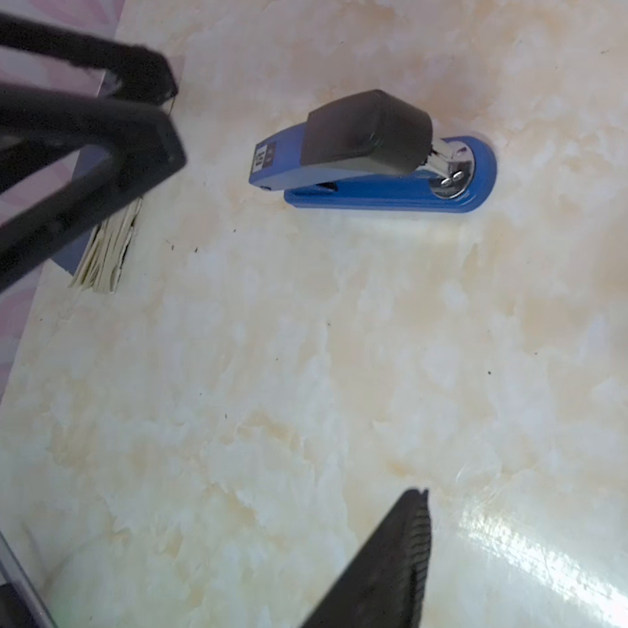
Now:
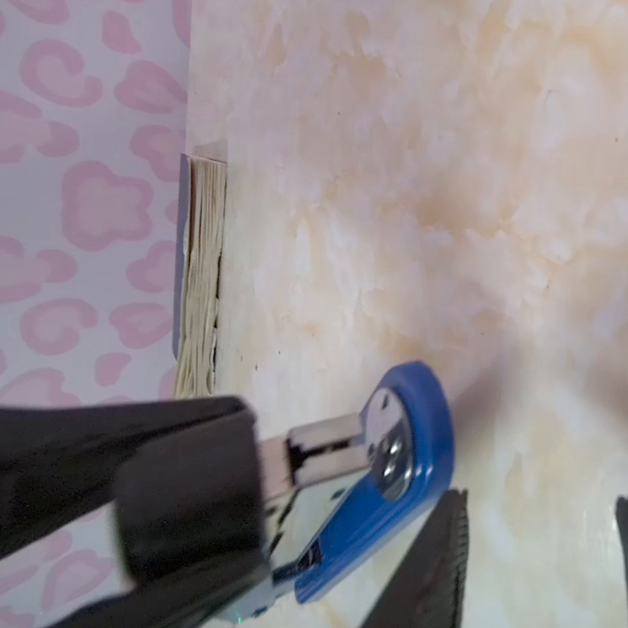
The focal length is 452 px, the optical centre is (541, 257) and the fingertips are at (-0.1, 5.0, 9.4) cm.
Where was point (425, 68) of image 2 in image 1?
[431, 19]
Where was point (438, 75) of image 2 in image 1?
[442, 25]
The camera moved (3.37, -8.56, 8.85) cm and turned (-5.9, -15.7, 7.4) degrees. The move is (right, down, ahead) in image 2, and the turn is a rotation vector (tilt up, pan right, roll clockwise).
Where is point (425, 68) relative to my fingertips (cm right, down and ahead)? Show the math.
Same point in image 1: (431, 19)
Lens distortion: small
With the camera's turn undone = (431, 19) rotated by (5.9, 15.7, -7.4) degrees = (521, -24)
Shift in x = 521 - 425 = 96 px
Pixels from centre = 521 - 541 = -20 px
Depth = (focal length * move right - pixels from centre * move ahead) / shift = (452 * 3.37 - (-20) * 8.85) / 96 = (1523.24 - (-177)) / 96 = 1700.24 / 96 = 17.7 cm
Right of the camera ≈ -4.5 cm
Down from the camera ≈ -7.0 cm
From the fingertips = (right, down, depth) - fingertips = (-4.5, -7.0, 17.7) - (-0.1, 5.0, 9.4) = (-4.4, -12.0, 8.3) cm
Would closing now pinch that exact spot? no
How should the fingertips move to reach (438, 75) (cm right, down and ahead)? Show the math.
Same point in image 1: (442, 25)
Lens distortion: small, but non-square pixels can throw off triangulation
Depth ≈ 16.6 cm
Right of the camera ≈ -3.8 cm
Down from the camera ≈ -6.3 cm
From the fingertips = (right, down, depth) - fingertips = (-3.8, -6.3, 16.6) - (-0.1, 5.0, 9.4) = (-3.7, -11.3, 7.2) cm
Would closing now pinch that exact spot? no
